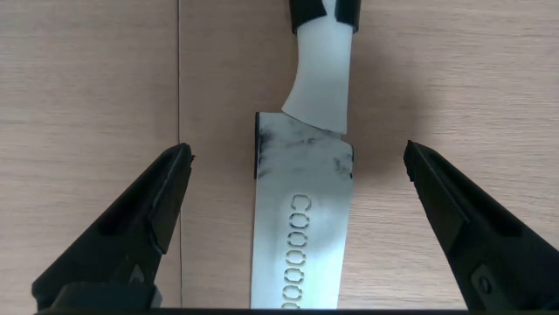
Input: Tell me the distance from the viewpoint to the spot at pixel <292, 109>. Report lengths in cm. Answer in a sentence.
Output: I'd say 12.6 cm.
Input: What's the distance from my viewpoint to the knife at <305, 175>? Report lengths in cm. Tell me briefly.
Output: Close to 12.8 cm.
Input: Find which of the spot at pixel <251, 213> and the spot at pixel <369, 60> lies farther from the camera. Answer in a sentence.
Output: It's the spot at pixel <251, 213>.
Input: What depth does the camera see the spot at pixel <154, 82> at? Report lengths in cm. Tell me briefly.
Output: Depth: 13.8 cm.
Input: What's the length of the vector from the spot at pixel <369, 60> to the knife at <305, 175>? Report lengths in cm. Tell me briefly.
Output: About 6.0 cm, straight-line.
